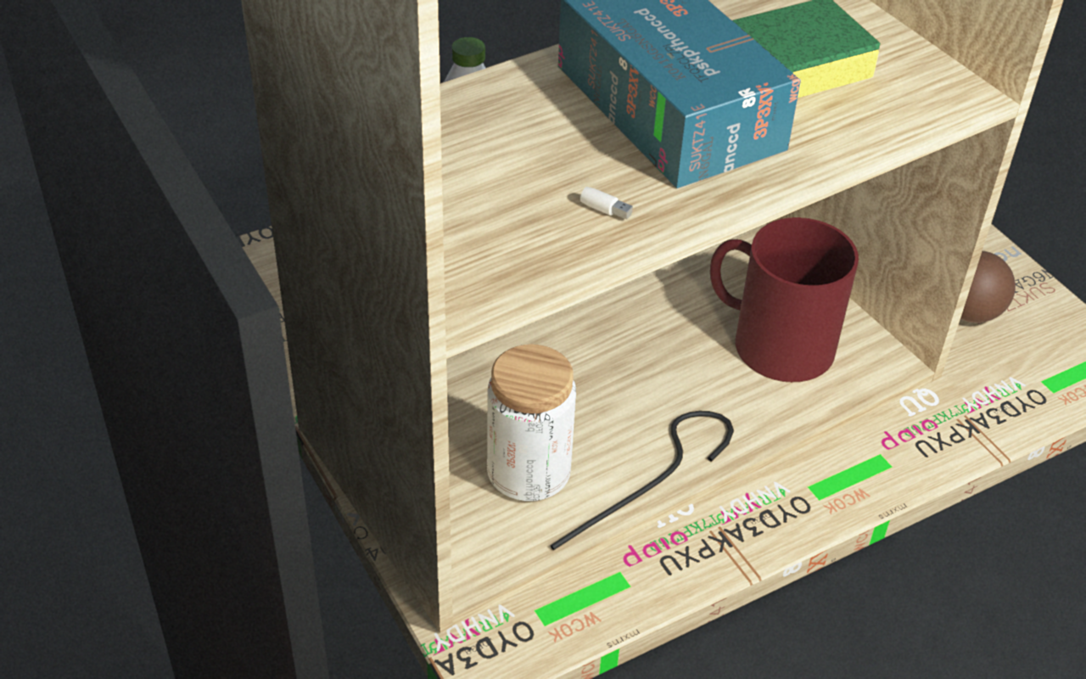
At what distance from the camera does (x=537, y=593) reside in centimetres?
112.0

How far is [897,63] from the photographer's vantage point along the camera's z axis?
1.115 metres

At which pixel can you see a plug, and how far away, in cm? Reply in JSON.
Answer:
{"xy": [606, 203], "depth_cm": 96.8}

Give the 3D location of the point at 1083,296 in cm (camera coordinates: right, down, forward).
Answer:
(90.5, -7.2, 242.7)

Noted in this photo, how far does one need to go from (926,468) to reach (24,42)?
78.6 cm

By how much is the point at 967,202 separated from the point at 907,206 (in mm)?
73

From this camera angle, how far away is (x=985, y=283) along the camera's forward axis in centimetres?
130.2

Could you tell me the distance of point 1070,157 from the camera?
2699 mm

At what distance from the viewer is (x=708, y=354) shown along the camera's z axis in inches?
50.87

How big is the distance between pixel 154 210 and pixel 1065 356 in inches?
34.67

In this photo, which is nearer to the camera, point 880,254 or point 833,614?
point 880,254

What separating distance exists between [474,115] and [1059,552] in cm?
134.4

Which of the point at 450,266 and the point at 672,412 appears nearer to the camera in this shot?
the point at 450,266

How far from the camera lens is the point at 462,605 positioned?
3.591ft

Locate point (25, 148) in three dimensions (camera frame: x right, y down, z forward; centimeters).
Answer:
(-93.7, -34.5, 262.3)

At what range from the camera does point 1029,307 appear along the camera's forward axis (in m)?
1.367

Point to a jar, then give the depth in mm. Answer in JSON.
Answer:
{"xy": [530, 422], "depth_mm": 1094}

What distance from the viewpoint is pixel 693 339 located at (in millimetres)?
1305

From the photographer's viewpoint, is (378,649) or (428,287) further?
(378,649)
